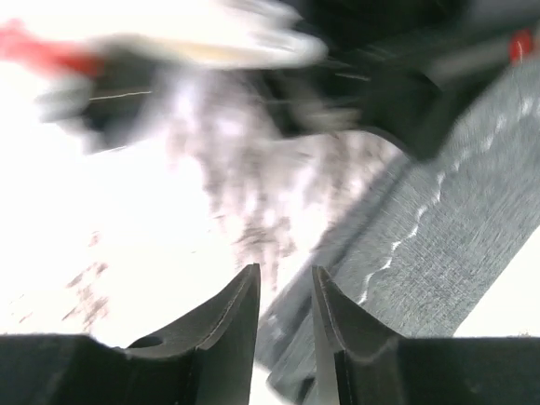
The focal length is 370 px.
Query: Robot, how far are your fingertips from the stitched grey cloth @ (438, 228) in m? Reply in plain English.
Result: From the end effector fingertips to the stitched grey cloth it is 0.110m.
